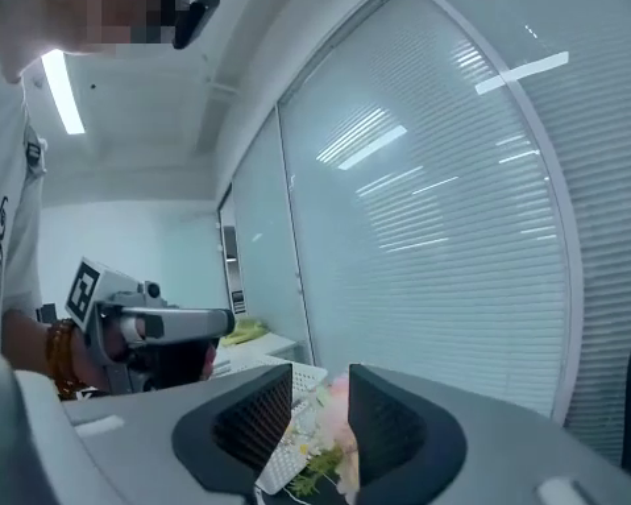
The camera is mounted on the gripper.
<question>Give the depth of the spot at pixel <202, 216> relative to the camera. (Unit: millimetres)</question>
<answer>Depth: 2730 mm.</answer>
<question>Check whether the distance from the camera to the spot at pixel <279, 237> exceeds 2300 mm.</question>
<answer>No.</answer>
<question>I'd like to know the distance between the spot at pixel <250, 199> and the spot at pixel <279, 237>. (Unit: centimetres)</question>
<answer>Looks like 60.1 cm.</answer>
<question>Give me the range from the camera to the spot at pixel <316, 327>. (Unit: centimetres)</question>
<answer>104.3 cm from the camera.</answer>
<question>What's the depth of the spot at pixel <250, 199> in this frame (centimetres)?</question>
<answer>Looks like 165.7 cm.</answer>
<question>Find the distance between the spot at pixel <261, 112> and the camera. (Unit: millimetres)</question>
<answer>1507 mm.</answer>
